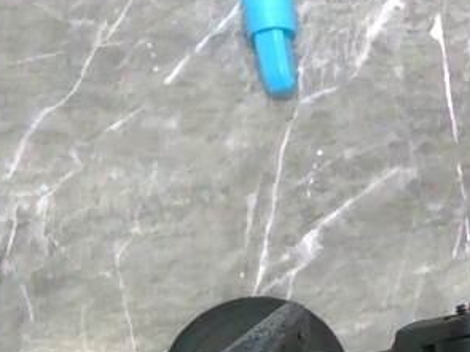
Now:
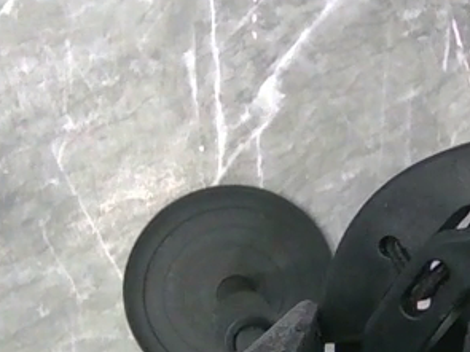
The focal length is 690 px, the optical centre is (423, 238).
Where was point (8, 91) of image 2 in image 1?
[93, 190]
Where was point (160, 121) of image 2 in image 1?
[213, 244]
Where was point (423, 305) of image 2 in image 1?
moved
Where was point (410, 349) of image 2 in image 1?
moved
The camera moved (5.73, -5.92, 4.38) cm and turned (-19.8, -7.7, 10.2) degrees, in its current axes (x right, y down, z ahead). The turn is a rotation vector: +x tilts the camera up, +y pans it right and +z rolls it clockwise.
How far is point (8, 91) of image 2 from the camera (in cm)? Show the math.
Same point in image 1: (93, 190)
Lens distortion: too large to triangulate
Depth by eye ≈ 34.0 cm
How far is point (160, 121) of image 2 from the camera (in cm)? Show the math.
Same point in image 1: (213, 244)
Lens distortion: small
With the camera's turn undone = (213, 244) rotated by (19.8, 7.7, -10.2) degrees = (286, 32)
Disparity in x = 286 − 160 = 126 px
Pixels from centre = 286 − 423 = -137 px
Depth = (focal length × move right − pixels from centre × move ahead) ÷ disparity = (690 × 5.73 − (-137) × 4.38) ÷ 126 = (3953.7 − (-600.06)) ÷ 126 = 4553.76 ÷ 126 = 36.1 cm
